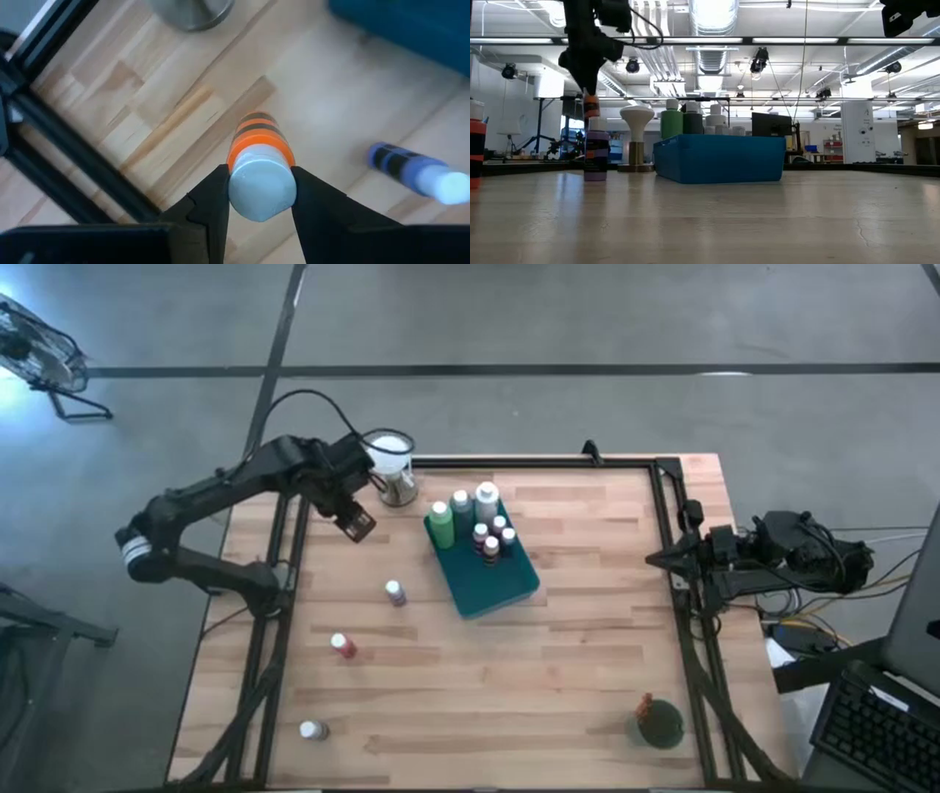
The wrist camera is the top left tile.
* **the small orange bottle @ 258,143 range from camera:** 11.0 cm.
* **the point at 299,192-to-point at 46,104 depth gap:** 18.5 cm.
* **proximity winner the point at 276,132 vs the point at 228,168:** The point at 228,168.
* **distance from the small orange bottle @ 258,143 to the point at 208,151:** 17.3 cm.
